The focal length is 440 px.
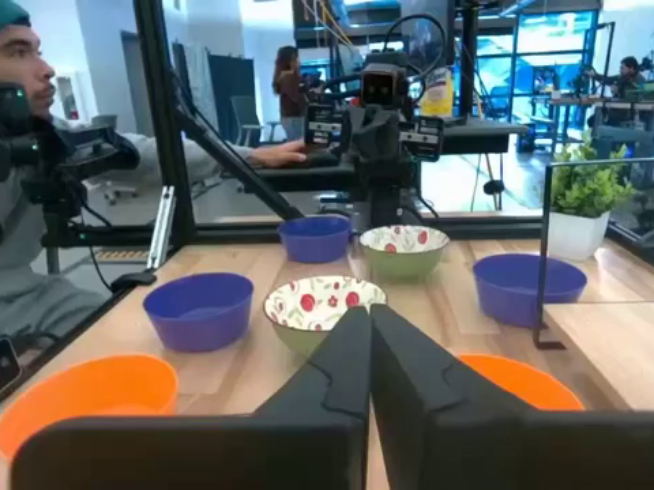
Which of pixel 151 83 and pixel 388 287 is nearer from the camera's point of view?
pixel 388 287

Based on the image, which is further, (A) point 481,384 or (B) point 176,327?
(B) point 176,327

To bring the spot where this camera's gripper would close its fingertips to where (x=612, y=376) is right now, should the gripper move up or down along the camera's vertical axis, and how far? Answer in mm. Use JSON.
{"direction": "down", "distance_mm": 76}

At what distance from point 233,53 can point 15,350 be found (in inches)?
172.16

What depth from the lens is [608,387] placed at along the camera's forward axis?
1.025 feet

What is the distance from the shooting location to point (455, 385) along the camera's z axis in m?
0.067

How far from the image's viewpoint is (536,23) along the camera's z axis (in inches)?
153.44

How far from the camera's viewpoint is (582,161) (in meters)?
0.574

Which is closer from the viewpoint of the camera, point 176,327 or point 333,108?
point 176,327

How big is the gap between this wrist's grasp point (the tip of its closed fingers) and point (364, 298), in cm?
37.9

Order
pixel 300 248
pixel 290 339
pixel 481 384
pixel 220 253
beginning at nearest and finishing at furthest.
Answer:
pixel 481 384 < pixel 290 339 < pixel 300 248 < pixel 220 253

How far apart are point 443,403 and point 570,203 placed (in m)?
0.632

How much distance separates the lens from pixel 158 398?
34.9cm

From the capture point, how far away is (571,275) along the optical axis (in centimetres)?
48.0

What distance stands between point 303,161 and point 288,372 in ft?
1.871

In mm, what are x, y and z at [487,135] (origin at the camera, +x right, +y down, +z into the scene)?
(396, -271, 1095)

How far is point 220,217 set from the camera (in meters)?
0.862

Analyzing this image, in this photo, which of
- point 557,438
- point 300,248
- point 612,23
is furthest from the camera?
point 612,23

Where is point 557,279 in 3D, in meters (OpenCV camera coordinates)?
(0.257, 0.039, 0.490)

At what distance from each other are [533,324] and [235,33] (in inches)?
175.11

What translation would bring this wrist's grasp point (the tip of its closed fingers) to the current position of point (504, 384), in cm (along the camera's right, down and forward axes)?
(12.2, 8.5, 22.0)

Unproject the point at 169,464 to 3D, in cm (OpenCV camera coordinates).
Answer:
(-1.3, 1.8, 3.6)

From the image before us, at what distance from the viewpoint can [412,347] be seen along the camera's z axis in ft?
0.263

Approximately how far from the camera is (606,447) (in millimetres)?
35

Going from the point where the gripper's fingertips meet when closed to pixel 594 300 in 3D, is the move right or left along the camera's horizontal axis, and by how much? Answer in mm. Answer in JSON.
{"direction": "right", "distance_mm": 296}

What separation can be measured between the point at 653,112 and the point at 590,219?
12.288 feet

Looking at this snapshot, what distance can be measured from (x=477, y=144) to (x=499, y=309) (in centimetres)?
72.9
